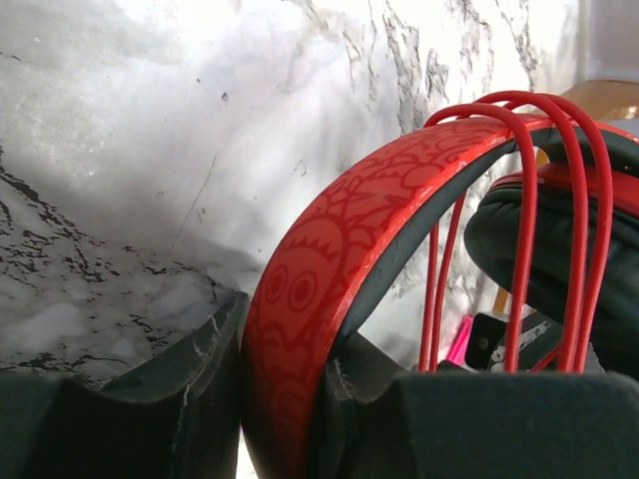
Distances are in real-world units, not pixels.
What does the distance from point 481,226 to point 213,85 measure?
0.10 metres

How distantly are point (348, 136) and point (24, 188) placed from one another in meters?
0.11

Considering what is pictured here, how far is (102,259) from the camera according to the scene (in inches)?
4.18

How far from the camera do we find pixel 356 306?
0.09m

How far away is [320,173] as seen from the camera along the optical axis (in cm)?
16.0

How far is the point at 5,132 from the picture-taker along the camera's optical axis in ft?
0.27

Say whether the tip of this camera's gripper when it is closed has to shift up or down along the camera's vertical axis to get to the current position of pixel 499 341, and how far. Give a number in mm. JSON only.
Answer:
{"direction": "down", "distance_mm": 50}

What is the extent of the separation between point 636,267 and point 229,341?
0.12 meters

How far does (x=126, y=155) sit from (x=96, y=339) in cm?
5.0

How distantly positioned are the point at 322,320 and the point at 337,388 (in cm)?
2.1

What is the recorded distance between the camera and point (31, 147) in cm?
8.6

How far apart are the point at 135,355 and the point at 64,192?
0.179 feet

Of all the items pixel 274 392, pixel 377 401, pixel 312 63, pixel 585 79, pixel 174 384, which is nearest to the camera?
pixel 377 401

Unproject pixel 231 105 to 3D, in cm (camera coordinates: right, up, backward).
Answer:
(-2.5, 3.7, -12.0)

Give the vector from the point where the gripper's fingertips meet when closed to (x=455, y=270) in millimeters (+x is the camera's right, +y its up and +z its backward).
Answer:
(112, -2, -170)

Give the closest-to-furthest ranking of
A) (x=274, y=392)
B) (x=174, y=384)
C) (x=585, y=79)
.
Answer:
(x=174, y=384), (x=274, y=392), (x=585, y=79)

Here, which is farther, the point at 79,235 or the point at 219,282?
the point at 219,282

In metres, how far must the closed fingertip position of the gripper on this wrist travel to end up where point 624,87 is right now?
0.40

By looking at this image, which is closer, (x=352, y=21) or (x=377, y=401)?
(x=377, y=401)

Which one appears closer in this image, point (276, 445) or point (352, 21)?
point (276, 445)

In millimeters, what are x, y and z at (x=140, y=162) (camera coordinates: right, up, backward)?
(-45, 19, -105)

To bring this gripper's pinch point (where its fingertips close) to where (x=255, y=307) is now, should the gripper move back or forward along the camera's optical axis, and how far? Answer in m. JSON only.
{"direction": "back", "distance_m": 0.046}

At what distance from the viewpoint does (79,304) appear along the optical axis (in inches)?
4.15

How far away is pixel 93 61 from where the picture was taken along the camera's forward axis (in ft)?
0.29

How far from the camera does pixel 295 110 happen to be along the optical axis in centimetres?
13.9

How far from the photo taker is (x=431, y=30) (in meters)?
0.18

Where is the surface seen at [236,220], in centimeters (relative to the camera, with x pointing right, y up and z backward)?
(-2.7, 0.6, -13.7)
